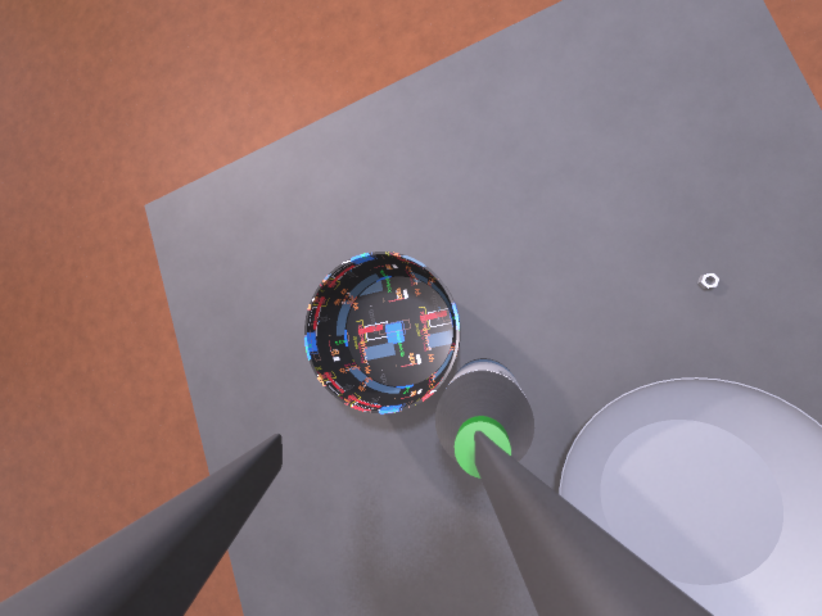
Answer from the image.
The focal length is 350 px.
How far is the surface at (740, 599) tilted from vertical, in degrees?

64

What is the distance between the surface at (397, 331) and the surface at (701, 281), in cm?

29.8

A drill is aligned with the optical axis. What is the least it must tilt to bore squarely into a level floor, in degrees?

13

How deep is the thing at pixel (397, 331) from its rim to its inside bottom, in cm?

7.2

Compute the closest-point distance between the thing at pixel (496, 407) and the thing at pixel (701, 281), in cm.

19.5

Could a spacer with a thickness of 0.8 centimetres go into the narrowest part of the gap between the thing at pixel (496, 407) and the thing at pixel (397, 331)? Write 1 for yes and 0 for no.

0

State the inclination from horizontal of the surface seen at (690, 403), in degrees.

27

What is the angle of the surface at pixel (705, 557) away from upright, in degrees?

90

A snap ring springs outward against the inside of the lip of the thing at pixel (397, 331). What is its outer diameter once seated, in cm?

14.2

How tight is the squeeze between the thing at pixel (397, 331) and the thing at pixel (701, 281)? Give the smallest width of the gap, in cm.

22.9

